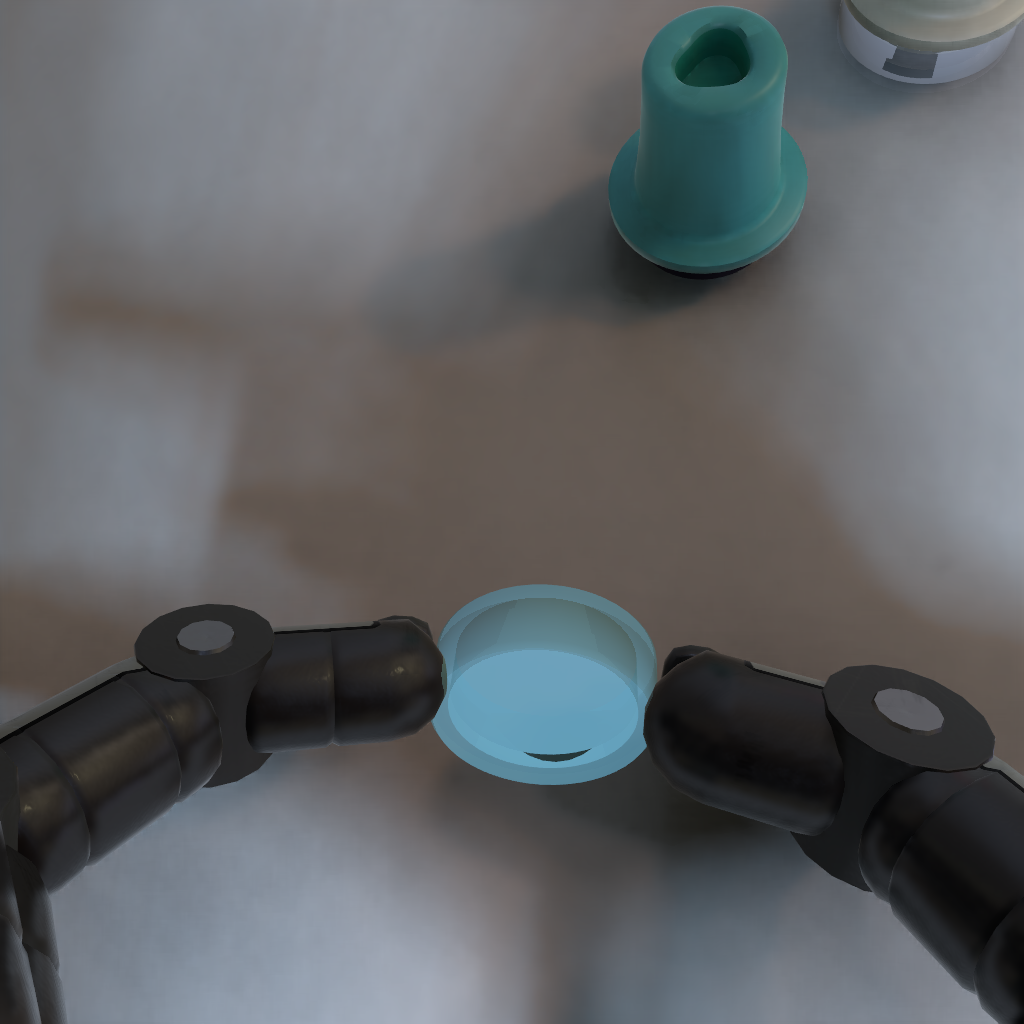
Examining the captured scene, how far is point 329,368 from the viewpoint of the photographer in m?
0.16

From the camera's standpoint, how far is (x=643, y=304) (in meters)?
0.16

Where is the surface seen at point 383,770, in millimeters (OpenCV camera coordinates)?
(-20, 40, 140)

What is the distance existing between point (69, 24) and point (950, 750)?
0.23 m

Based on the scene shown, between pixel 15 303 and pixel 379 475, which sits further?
pixel 15 303

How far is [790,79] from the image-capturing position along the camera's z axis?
0.551 ft

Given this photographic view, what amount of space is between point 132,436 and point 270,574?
4.0cm

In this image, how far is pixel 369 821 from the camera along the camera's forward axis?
0.452 ft

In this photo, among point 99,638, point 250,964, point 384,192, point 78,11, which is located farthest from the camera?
point 78,11

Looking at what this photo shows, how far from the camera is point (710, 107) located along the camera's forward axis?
0.406ft

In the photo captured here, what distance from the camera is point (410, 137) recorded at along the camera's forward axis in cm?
17.8

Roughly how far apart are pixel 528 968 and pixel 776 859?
0.125 feet

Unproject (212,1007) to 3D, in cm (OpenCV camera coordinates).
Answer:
(-4.4, 7.3, 13.3)

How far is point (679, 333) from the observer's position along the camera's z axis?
15.5cm

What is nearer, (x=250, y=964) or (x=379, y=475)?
(x=250, y=964)

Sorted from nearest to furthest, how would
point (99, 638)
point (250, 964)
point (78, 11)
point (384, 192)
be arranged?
point (250, 964)
point (99, 638)
point (384, 192)
point (78, 11)

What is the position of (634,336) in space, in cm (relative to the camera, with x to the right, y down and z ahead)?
(2.1, -3.0, 15.6)

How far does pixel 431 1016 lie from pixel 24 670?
0.09 metres

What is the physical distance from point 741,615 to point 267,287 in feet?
0.35

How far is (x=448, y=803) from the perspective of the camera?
0.14 meters

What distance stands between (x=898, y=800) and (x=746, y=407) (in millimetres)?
70

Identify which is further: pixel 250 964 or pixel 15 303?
pixel 15 303

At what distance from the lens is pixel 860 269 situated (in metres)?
0.15
